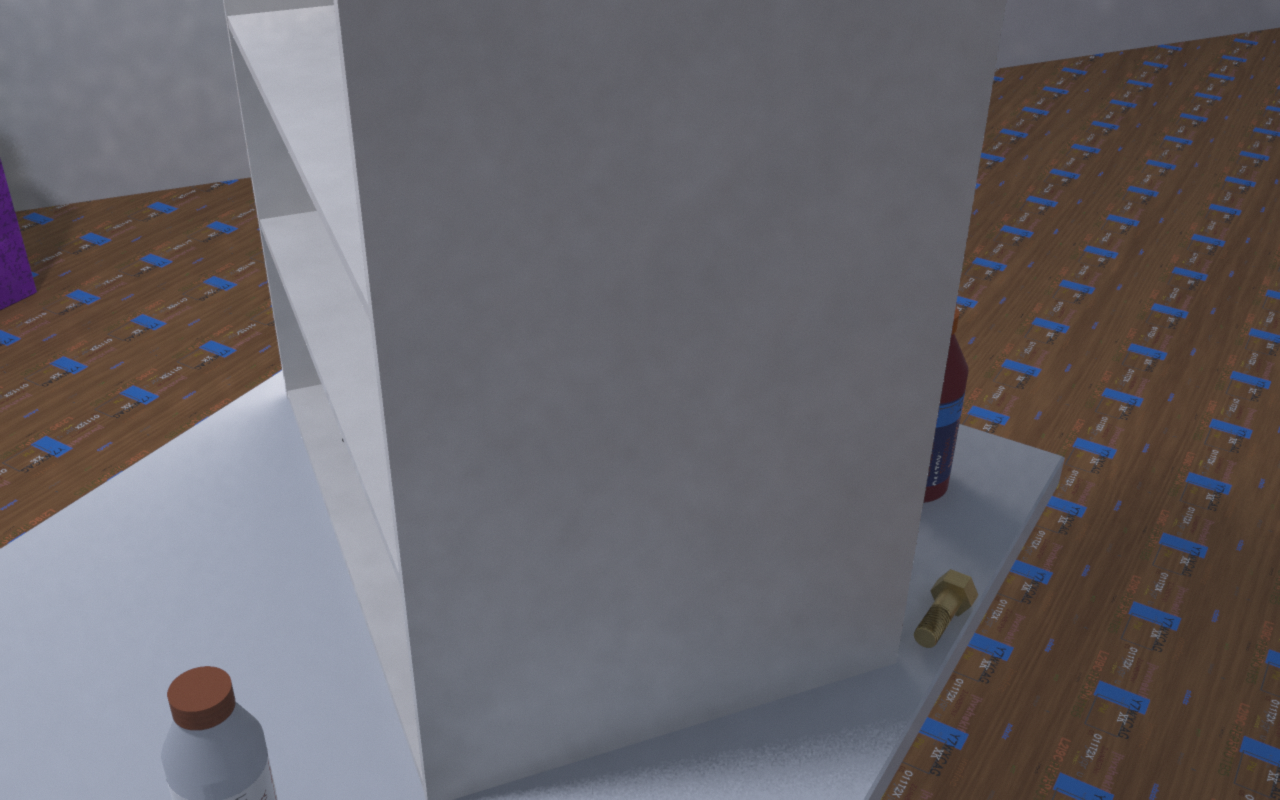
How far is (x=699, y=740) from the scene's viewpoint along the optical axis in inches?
30.90

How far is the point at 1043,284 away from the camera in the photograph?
257.2 cm

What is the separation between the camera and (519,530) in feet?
2.170

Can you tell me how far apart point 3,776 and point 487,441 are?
0.375 m

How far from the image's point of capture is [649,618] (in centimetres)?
73.1

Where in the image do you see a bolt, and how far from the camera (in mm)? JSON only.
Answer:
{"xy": [945, 605], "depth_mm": 857}

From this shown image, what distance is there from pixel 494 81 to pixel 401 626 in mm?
430

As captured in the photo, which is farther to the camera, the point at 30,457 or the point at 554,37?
the point at 30,457

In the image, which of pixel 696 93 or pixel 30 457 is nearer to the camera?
pixel 696 93

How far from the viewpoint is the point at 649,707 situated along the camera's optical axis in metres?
0.770

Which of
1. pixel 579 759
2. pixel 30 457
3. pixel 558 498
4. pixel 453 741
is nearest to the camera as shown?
pixel 558 498

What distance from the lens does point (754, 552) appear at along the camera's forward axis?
736 mm

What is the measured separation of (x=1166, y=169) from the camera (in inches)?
119.92

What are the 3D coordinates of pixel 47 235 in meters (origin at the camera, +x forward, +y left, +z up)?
(2.690, 1.207, 0.335)

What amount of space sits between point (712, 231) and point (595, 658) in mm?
258

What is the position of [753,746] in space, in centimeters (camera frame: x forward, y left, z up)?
(78.2, -6.7, -20.5)

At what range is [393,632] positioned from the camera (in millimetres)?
846

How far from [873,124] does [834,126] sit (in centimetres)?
2.1
